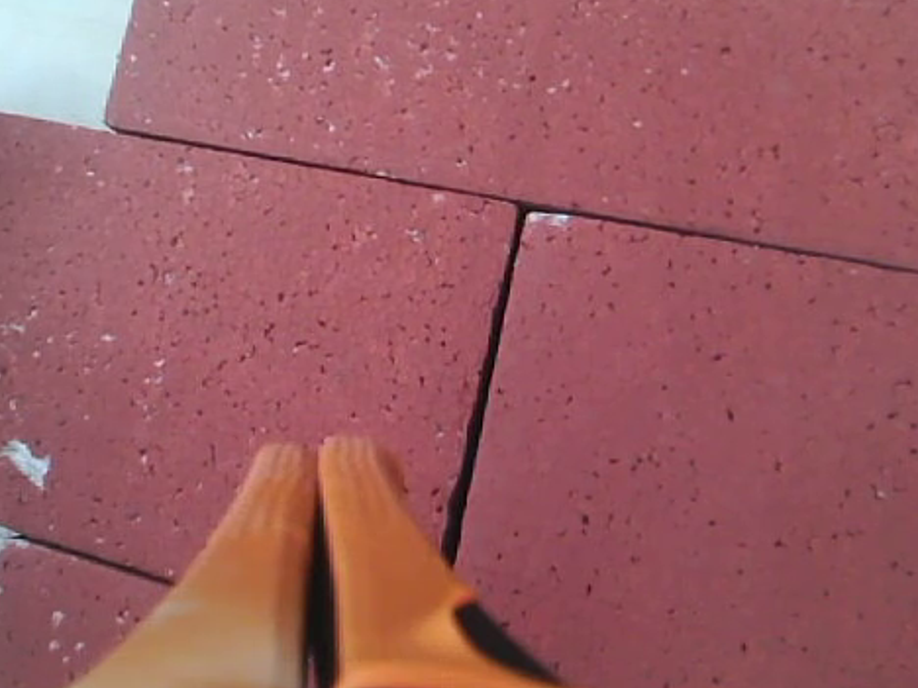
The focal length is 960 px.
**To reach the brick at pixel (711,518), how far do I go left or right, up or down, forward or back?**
To touch the brick at pixel (711,518), the robot must shift its gripper 9.3 centimetres to the right, 6.7 centimetres down and 9.2 centimetres forward.

